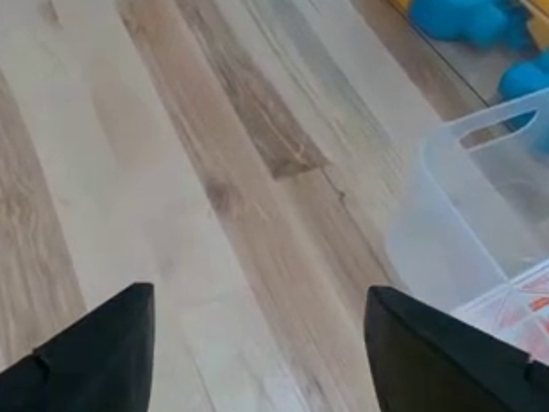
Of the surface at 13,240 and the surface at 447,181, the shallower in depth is the surface at 13,240.
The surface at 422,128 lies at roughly 41 cm from the camera.
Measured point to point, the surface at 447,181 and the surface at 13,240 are 27 cm apart.
